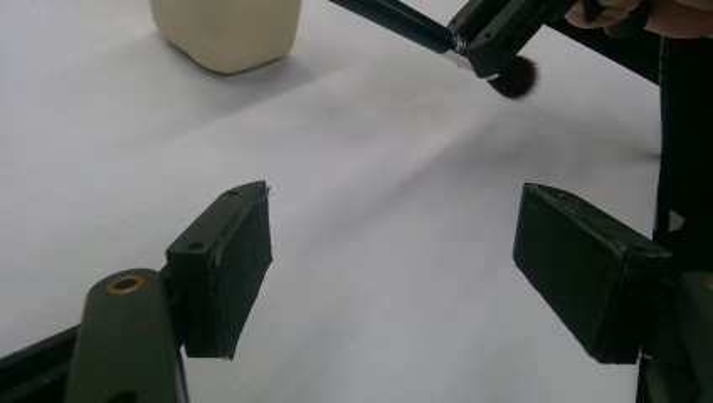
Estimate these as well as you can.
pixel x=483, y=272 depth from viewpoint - 21 cm
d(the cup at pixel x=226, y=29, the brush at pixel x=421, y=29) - 12 cm
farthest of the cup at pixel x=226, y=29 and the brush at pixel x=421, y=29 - the cup
